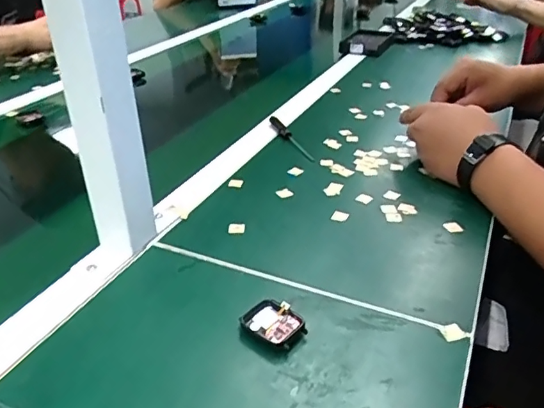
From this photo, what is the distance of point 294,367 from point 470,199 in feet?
0.981

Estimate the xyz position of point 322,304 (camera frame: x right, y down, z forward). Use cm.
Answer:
(4.1, 8.2, 41.6)

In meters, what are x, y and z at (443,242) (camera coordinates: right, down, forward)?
(0.167, 0.038, 0.494)

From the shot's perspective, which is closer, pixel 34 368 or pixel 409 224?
pixel 34 368

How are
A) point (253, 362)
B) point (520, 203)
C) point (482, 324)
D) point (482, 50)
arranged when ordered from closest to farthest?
point (253, 362) < point (520, 203) < point (482, 324) < point (482, 50)

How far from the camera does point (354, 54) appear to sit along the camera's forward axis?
1058 mm

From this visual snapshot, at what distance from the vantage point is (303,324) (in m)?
0.389

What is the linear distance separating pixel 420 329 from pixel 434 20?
3.117ft

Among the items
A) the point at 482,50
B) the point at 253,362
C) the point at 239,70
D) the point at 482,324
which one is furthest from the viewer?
the point at 239,70

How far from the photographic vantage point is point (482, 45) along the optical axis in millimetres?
1158

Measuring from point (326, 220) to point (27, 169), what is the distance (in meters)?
0.975

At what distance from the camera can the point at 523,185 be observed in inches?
19.53

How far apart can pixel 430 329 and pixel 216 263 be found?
7.63 inches

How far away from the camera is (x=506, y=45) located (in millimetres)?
1208

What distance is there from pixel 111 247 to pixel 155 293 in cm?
6.8

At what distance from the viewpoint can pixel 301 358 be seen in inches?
14.54

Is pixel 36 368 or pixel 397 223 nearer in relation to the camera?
pixel 36 368

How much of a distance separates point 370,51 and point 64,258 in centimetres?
73.9

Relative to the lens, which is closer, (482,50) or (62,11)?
(62,11)

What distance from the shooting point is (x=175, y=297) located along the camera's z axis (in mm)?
432

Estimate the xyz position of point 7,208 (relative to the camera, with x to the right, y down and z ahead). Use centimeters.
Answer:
(-69.4, 1.1, 133.1)

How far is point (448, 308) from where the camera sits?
419mm

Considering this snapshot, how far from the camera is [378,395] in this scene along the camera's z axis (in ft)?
1.123
